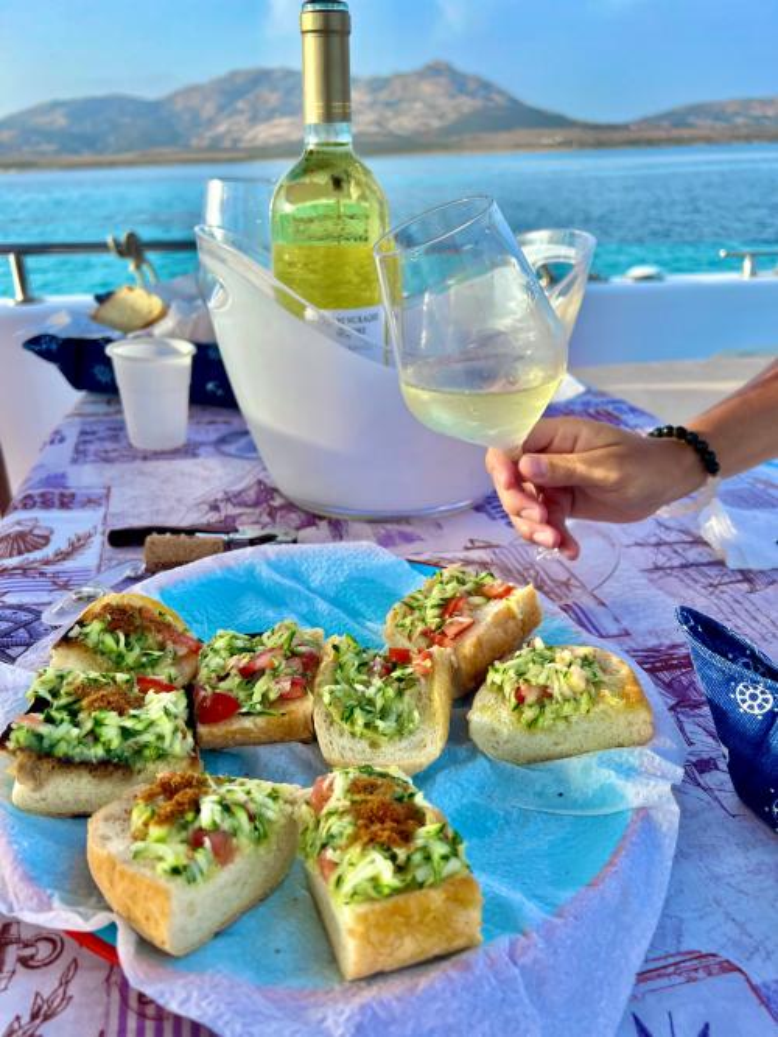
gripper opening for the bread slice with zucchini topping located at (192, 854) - 7 centimetres
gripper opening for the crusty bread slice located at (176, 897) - 7 centimetres
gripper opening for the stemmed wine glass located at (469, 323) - 9 centimetres
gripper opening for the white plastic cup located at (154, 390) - 6 centimetres
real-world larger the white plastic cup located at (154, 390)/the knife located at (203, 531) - the knife
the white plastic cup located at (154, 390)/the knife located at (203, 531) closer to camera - the knife
